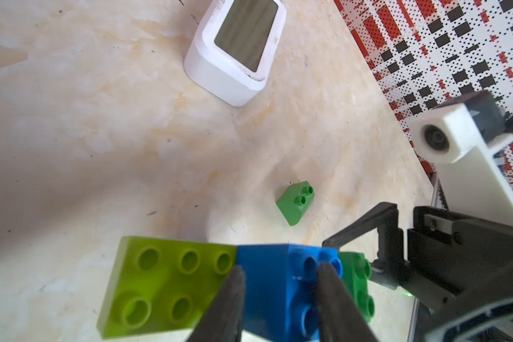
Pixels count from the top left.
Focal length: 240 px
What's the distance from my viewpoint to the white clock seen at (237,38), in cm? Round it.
~23 centimetres.
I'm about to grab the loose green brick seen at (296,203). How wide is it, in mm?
~30 millimetres.
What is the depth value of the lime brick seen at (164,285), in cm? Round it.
~9 centimetres.
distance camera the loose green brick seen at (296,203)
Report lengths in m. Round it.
~0.24 metres.
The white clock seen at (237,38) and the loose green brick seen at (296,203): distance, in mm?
~164 millimetres.
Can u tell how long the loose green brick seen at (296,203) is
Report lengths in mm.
~43 millimetres.
